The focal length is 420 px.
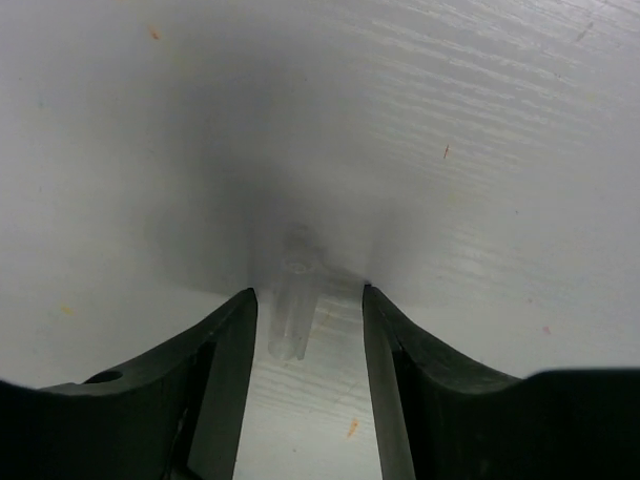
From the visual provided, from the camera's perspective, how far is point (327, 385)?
0.170m

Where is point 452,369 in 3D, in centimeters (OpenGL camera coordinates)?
(2.5, -2.4, -7.7)

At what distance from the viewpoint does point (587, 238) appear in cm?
13.5

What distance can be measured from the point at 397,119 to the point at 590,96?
2.12 inches

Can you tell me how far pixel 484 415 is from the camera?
45mm

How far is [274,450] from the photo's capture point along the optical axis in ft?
0.626

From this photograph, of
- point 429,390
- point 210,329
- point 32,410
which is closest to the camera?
point 32,410

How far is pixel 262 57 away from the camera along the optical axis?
115 millimetres

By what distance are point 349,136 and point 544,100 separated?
0.056 m

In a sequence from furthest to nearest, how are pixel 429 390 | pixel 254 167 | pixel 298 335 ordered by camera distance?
pixel 298 335 → pixel 254 167 → pixel 429 390

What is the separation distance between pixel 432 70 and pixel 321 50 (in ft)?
0.102

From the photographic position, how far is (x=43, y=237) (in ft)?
0.474

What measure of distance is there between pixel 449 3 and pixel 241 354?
4.40 inches

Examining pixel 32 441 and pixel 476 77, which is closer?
pixel 32 441

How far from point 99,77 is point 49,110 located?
2.0cm

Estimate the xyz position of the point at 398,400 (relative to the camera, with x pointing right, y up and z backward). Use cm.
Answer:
(1.5, -3.1, -8.0)

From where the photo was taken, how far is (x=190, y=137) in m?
0.126

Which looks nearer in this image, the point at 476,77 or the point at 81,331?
the point at 476,77

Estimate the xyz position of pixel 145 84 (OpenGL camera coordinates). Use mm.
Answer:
(-50, 45, -120)

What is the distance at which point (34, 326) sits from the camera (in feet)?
0.535

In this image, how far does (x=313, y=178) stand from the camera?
0.427ft

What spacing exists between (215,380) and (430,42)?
102 mm

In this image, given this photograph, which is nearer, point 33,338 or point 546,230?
point 546,230
